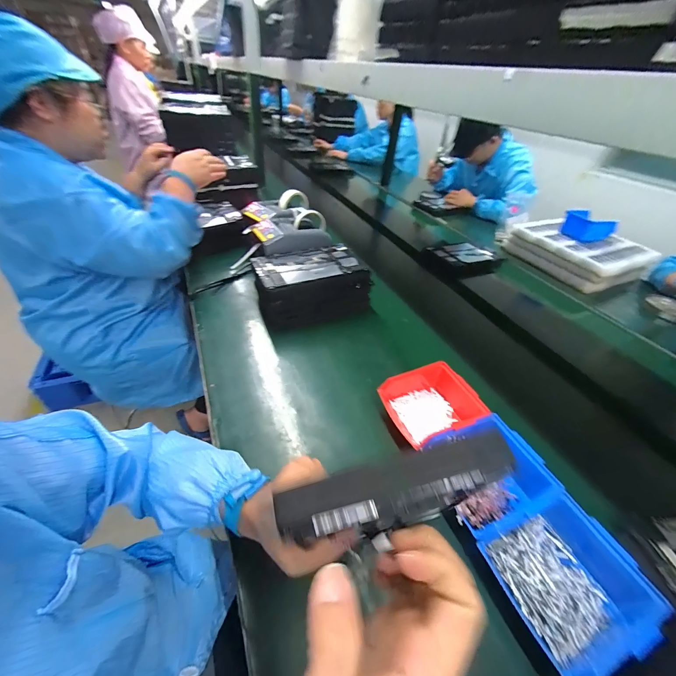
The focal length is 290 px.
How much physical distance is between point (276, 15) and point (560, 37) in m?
0.97

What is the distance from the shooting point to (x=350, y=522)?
17.2 cm

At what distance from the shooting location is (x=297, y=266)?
68.3cm

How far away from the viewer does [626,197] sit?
1.64 m

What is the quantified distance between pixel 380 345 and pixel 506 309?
0.72 metres

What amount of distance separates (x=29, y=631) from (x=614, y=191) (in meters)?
2.54

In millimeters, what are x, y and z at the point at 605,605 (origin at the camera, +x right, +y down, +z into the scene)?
(305, 305, 336)

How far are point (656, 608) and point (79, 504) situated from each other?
1.894 ft

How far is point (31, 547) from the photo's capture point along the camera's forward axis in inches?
8.83

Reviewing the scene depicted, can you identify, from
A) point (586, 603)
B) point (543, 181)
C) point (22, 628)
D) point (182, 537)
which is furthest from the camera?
point (543, 181)

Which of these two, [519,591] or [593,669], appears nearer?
[593,669]

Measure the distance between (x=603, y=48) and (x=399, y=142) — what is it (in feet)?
6.08

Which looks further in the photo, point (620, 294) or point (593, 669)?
point (620, 294)

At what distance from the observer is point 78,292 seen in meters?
0.68

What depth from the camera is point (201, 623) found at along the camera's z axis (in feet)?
1.25

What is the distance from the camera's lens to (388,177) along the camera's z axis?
1631mm

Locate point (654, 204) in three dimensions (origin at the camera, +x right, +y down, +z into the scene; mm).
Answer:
(1675, -707, 1558)

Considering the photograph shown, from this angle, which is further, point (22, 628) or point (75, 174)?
point (75, 174)

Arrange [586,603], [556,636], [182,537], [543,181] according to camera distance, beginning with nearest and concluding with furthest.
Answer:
1. [556,636]
2. [586,603]
3. [182,537]
4. [543,181]

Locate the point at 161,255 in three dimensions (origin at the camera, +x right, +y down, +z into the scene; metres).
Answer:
(-0.393, -0.185, 0.657)

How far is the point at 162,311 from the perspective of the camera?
0.83m

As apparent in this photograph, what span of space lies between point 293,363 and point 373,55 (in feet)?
1.96

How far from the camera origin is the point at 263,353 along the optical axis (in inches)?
23.50
